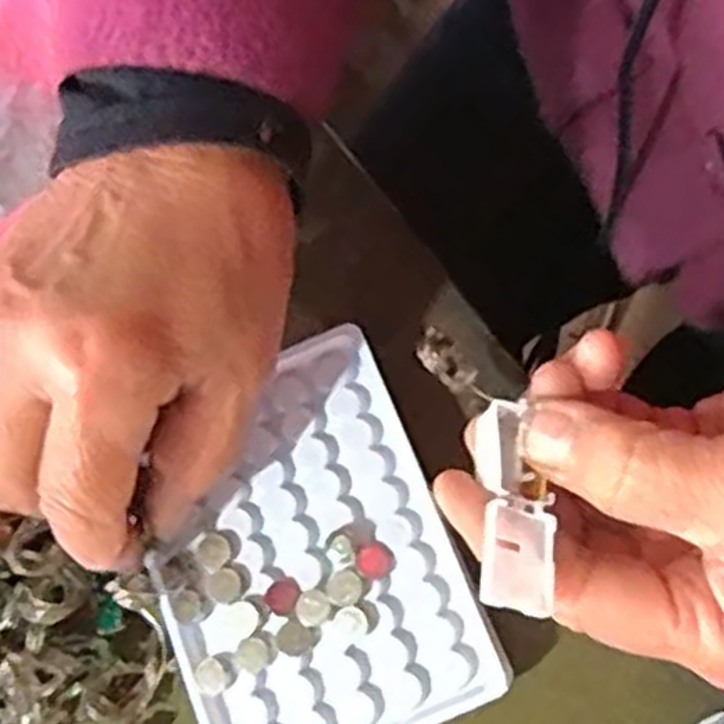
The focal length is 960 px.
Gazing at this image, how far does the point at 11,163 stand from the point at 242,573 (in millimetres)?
192

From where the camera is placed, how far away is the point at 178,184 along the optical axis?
10.37 inches

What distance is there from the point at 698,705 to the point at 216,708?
0.505 feet

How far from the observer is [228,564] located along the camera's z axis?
310mm

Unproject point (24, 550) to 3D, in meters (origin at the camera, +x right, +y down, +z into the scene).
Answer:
(-0.109, 0.062, 0.320)

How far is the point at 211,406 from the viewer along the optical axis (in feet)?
0.927

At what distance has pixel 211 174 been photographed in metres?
0.265

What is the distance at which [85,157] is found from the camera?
0.889 ft

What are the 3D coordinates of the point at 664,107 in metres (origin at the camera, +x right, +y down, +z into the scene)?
(0.125, -0.104, 0.393)

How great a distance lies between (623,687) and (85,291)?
20.9 cm

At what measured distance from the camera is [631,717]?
0.999ft

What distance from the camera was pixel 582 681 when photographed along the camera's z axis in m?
0.315

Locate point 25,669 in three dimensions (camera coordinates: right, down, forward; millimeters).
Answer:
(-106, 98, 311)

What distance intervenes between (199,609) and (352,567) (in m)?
0.051

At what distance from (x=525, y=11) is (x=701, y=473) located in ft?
0.978

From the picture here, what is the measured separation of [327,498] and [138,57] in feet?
0.471

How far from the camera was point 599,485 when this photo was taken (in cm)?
23.1

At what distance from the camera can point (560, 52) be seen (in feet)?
1.416
